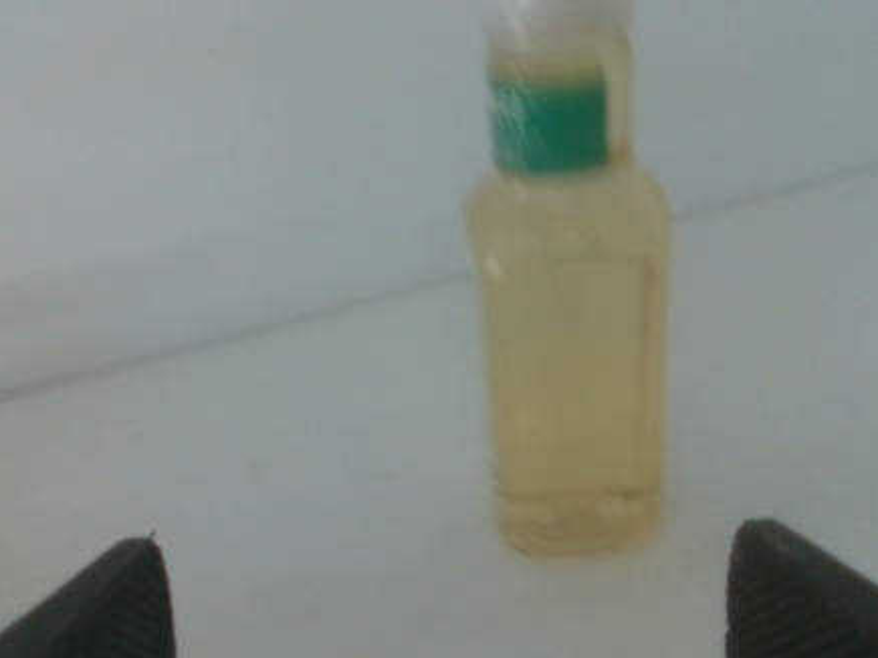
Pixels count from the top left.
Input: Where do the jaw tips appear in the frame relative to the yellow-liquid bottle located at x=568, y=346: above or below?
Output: below
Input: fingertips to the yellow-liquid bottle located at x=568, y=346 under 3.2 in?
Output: no
